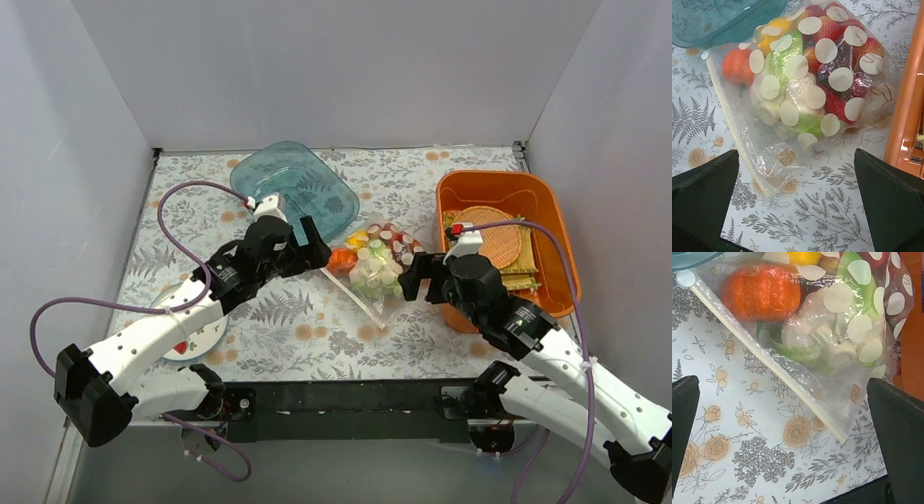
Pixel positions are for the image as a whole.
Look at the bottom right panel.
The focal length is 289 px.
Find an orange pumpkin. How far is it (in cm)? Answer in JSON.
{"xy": [761, 292], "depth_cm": 26.5}
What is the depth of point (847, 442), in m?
0.418
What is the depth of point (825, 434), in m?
0.399
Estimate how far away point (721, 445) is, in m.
0.326
